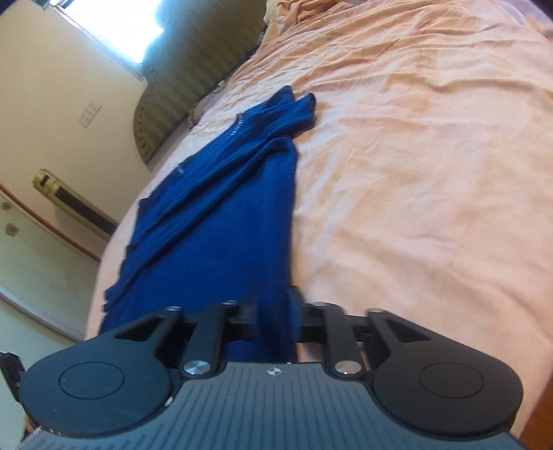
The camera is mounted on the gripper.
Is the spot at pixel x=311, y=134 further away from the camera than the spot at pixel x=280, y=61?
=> no
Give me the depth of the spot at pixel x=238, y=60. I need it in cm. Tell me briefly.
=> Estimated at 146.7 cm.
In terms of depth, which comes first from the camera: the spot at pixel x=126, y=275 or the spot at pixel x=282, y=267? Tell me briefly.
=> That's the spot at pixel x=282, y=267.
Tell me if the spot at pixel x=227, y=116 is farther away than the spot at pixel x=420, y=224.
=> yes
